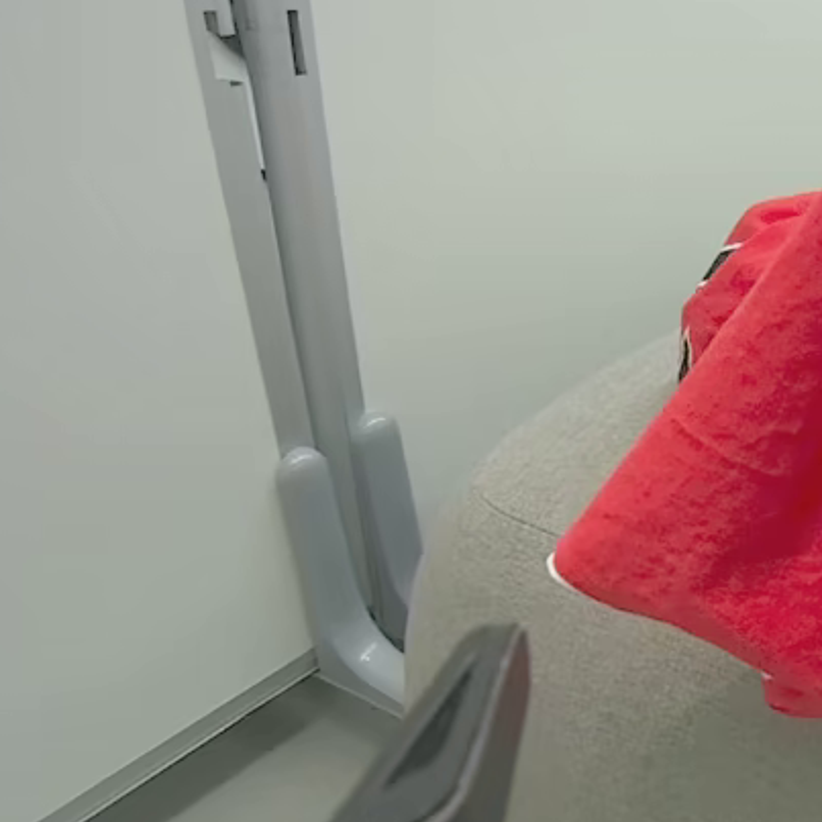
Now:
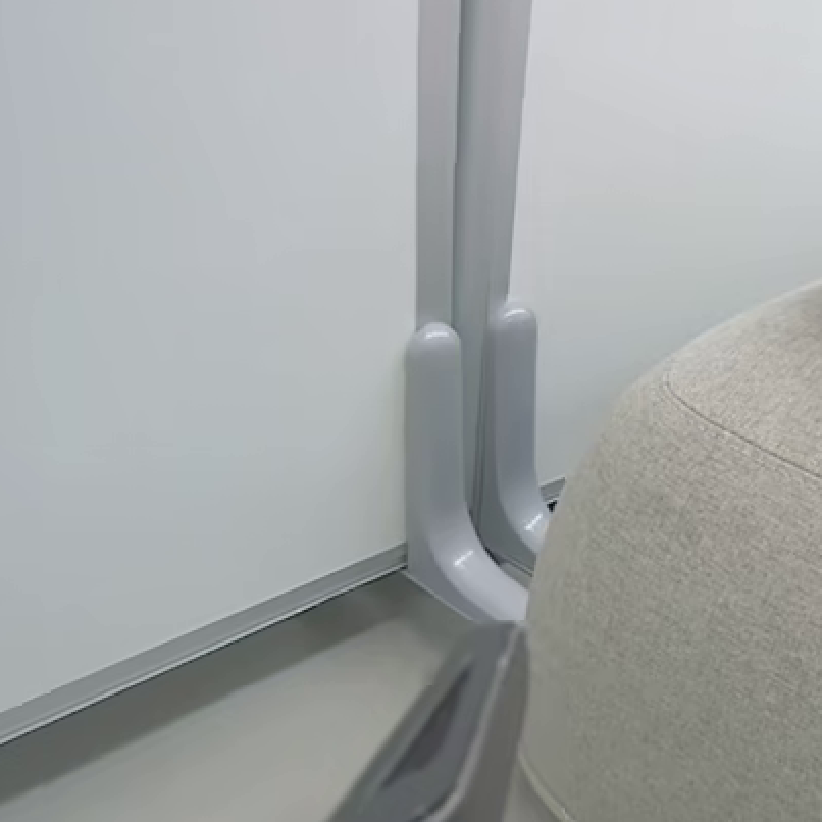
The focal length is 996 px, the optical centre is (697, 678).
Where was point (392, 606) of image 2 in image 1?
[319, 705]
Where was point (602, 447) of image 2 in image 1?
[434, 550]
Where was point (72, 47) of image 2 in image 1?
out of view
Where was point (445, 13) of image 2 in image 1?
[250, 179]
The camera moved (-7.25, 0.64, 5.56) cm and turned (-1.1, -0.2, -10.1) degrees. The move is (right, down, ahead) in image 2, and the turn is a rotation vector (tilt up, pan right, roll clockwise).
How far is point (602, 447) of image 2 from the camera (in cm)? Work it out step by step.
Same point in image 1: (434, 550)
Lens distortion: small
Corrected for the turn = (434, 550) rotated by (1.1, 0.2, 10.1) degrees = (465, 487)
Parallax in x = 465 - 602 = -137 px
Pixels from centre = 465 - 697 = -232 px
Depth = (focal length * move right - pixels from centre * move ahead) / parallax = (996 * (-7.25) - (-232) * 5.56) / (-137) = (-7221 - (-1289.92)) / (-137) = -5931.08 / (-137) = 43.3 cm
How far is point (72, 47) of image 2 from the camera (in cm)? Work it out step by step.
Same point in image 1: out of view, so can't triangulate
Depth: about 40.4 cm
